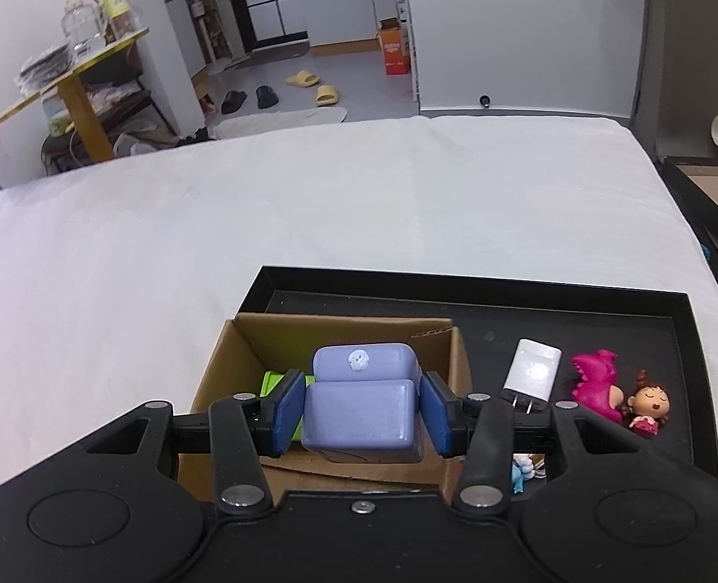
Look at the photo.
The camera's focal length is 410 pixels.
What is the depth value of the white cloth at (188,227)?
about 54.9cm
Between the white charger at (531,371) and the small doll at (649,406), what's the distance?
about 10.2cm
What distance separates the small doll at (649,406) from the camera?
about 24.1cm
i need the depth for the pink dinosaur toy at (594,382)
about 26.6cm
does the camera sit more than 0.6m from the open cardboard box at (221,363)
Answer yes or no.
no
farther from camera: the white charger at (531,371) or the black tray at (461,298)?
the black tray
